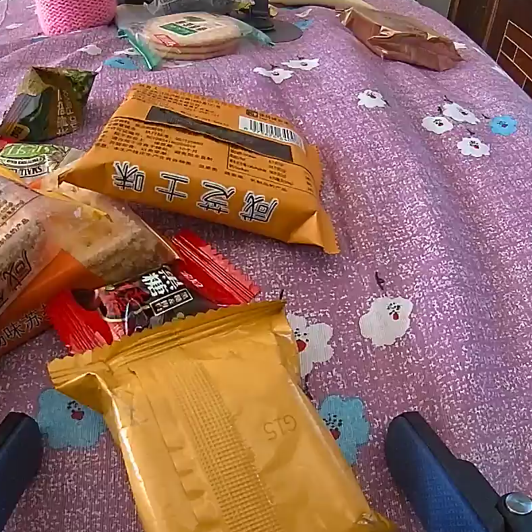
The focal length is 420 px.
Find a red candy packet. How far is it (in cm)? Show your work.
Position in the image: (201, 279)
Endpoints: (47, 317), (229, 262)
Size in the image = √((229 - 47)² + (317 - 262)²) = 190 px
True size ≈ 6.4 cm
Depth = focal length · true size / size in the image = 420 · 6.4 / 190 = 14.1 cm
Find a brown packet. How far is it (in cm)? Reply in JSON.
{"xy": [393, 36], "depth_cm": 24.6}
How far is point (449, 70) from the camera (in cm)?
25.0
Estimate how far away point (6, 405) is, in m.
0.117
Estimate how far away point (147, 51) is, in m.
0.258
